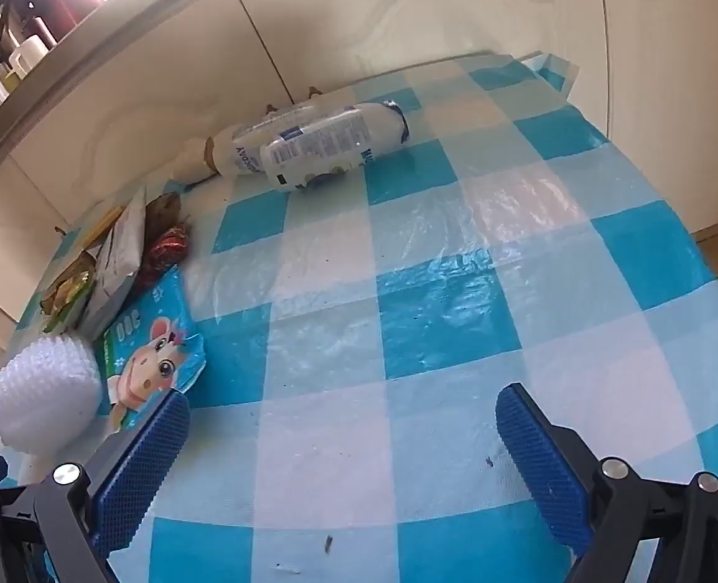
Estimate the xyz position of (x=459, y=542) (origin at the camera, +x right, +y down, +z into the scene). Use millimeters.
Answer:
(33, 81, 101)

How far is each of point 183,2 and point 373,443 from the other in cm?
41.9

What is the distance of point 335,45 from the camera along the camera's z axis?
0.342 metres

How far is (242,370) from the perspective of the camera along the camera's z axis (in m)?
0.176

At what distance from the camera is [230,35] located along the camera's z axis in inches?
12.49

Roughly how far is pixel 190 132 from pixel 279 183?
0.805 feet

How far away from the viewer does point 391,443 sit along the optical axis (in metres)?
0.132

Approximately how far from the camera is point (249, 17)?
1.010ft

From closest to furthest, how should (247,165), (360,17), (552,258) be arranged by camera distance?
1. (552,258)
2. (247,165)
3. (360,17)

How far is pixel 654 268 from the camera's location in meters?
0.134

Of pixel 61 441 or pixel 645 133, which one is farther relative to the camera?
pixel 645 133

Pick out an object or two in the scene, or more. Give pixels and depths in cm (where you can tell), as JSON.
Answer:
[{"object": "bottles", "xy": [318, 145], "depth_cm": 22.9}, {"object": "net", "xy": [45, 394]}, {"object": "cow wrapper", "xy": [150, 363], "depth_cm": 17.7}]

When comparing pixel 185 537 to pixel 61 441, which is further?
pixel 61 441

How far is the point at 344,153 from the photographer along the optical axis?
9.17 inches

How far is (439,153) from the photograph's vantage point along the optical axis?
0.781 feet

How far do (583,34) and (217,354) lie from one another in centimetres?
50.1

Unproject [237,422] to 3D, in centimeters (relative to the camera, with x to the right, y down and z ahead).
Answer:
(-5.3, 5.9, 15.8)

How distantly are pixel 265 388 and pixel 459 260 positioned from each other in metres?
0.107
